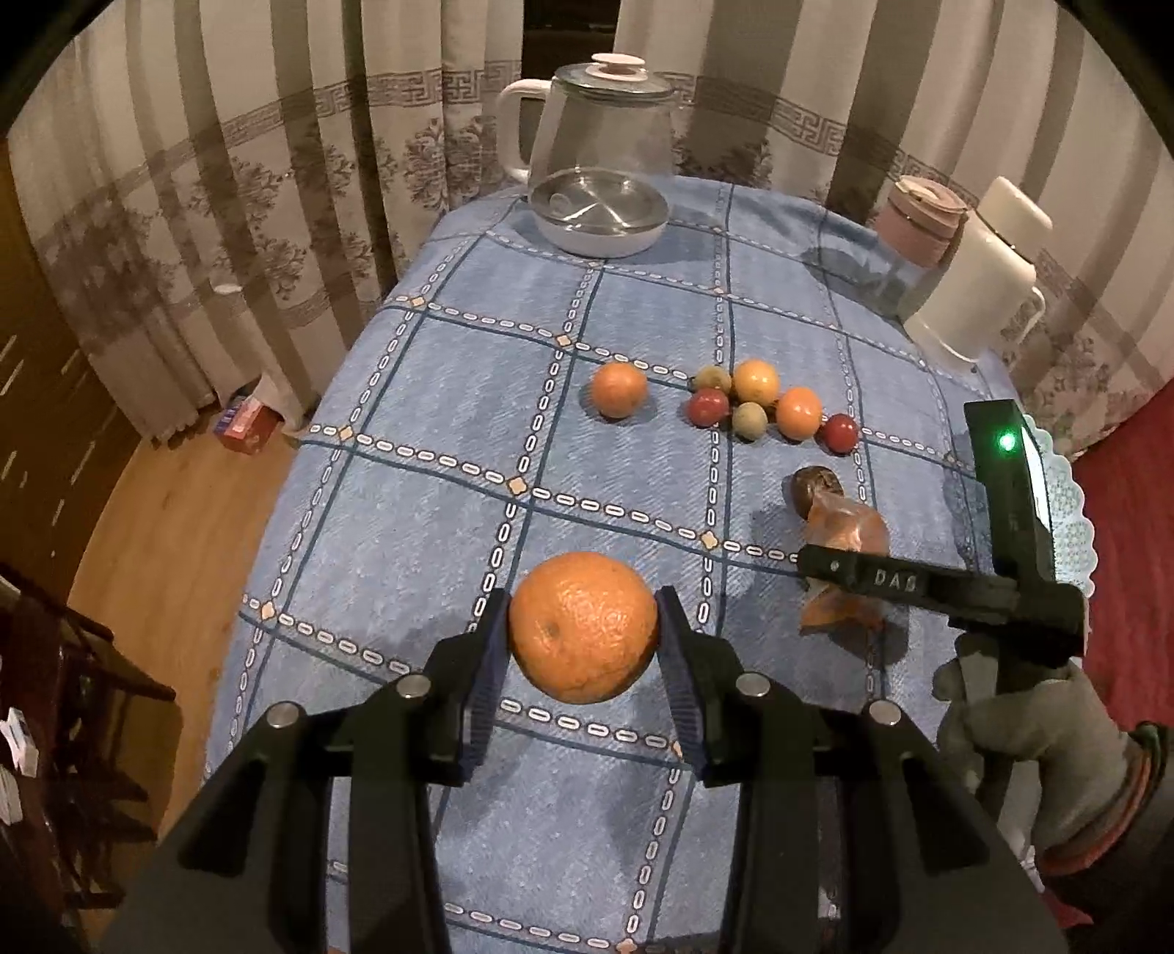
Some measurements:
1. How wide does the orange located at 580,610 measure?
Approximately 3.6 centimetres.
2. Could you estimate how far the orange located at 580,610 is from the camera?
Its depth is about 10.2 centimetres.
